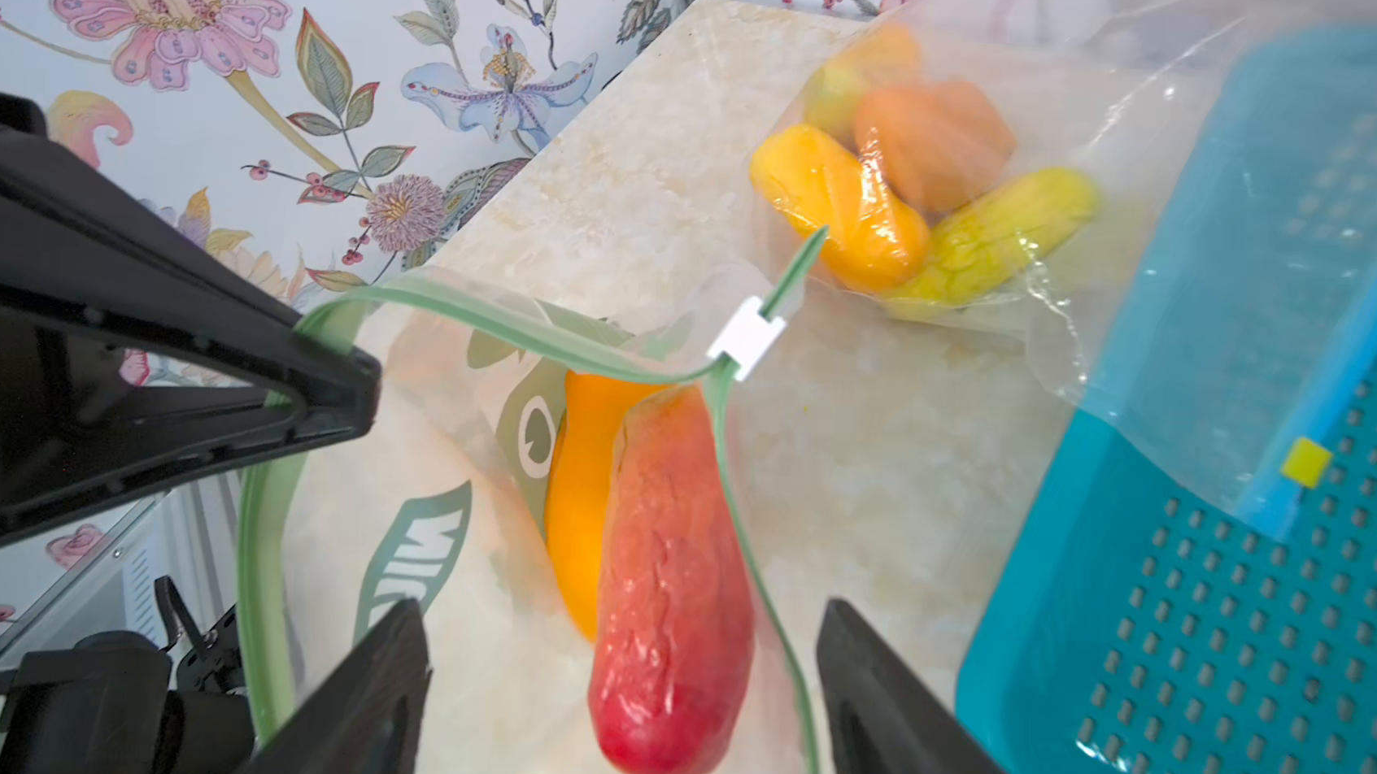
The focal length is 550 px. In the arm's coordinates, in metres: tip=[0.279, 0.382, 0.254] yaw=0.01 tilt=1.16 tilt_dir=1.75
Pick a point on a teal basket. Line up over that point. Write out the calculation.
Teal basket: at (1193, 684)
Going straight down, the gripper lands at: (806, 733)
Gap right in the picture ~ 0.161 m
Gap up in the picture ~ 0.013 m
Picture right, in the arm's axes = (cos(yaw), sin(yaw)) = (cos(0.01), sin(0.01)) = (1.000, 0.010)
Picture up, in the arm's axes = (-sin(yaw), cos(yaw)) = (-0.010, 1.000)
Move = gap right * picture right + gap up * picture up = 0.161 * (1.000, 0.010) + 0.013 * (-0.010, 1.000) = (0.161, 0.015) m
Target = tip + move = (0.279, 0.382) + (0.161, 0.015) = (0.440, 0.397) m
Distance to move = sqrt(0.161**2 + 0.015**2) = 0.162 m
Lined up already (within 0.02 m)? 0.162 >= 0.02, so no
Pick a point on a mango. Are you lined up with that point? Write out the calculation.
Mango: at (813, 180)
Going straight down, the gripper lands at: (806, 733)
Gap right in the picture ~ 0.061 m
Gap up in the picture ~ 0.221 m
Picture right, in the arm's axes = (cos(yaw), sin(yaw)) = (cos(0.01), sin(0.01)) = (1.000, 0.010)
Picture up, in the arm's axes = (-sin(yaw), cos(yaw)) = (-0.010, 1.000)
Move = gap right * picture right + gap up * picture up = 0.061 * (1.000, 0.010) + 0.221 * (-0.010, 1.000) = (0.059, 0.222) m
Target = tip + move = (0.279, 0.382) + (0.059, 0.222) = (0.338, 0.604) m
Distance to move = sqrt(0.059**2 + 0.222**2) = 0.230 m
Lined up (within 0.02 m)? 0.230 >= 0.02, so no
